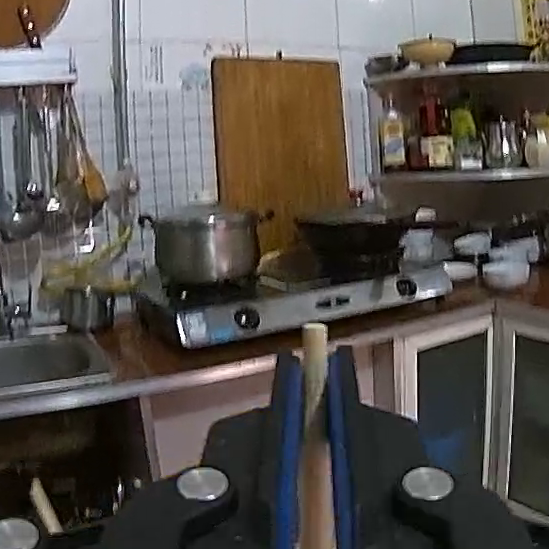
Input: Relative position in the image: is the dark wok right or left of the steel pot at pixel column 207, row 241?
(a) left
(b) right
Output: (b)
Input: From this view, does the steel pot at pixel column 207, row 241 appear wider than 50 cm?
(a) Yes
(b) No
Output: (b)
